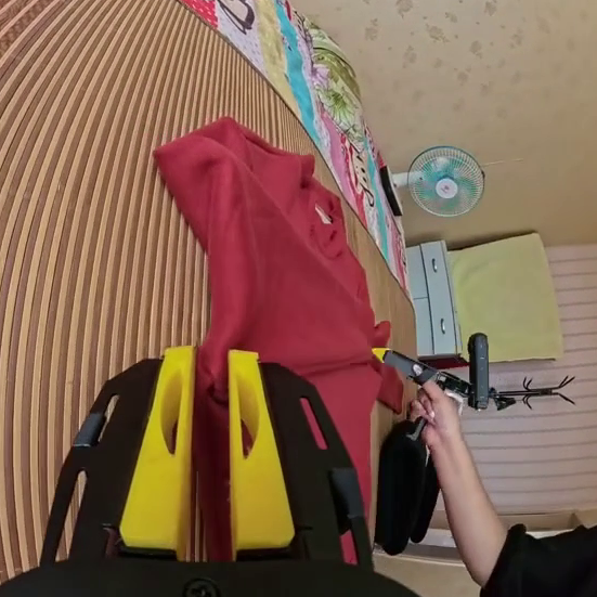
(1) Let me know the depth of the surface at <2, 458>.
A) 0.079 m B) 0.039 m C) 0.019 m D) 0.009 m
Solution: A)
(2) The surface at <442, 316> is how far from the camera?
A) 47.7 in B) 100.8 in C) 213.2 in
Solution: B)
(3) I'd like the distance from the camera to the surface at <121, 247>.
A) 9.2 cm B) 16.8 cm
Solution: B)
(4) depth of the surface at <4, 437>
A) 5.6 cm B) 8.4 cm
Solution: B)
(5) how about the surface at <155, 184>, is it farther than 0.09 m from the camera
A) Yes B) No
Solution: A)
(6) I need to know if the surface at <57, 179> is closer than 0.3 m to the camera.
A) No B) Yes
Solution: B)
